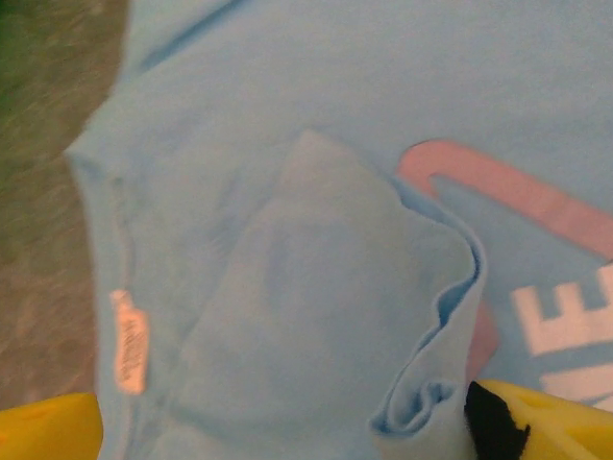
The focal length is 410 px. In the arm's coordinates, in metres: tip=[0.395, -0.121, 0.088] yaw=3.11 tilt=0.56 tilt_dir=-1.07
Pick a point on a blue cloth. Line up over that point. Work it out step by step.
Blue cloth: pixel (307, 291)
Where the gripper would land: (339, 341)
Gap right in the image ~ -0.014 m
Gap up in the image ~ 0.020 m
Image right, in the arm's axes = (cos(yaw), sin(yaw)) = (cos(3.11), sin(3.11)) = (-1.000, 0.032)
Image up, in the arm's axes = (-sin(yaw), cos(yaw)) = (-0.032, -1.000)
Move = gap right * image right + gap up * image up = -0.014 * (-1.000, 0.032) + 0.020 * (-0.032, -1.000) = (0.013, -0.020) m
Target = tip + move = (0.395, -0.121) + (0.013, -0.020) = (0.408, -0.141) m
Length of the move = sqrt(0.013**2 + (-0.020)**2) = 0.024 m
Lined up before the move (within 0.02 m)? 0.024 >= 0.02, so no
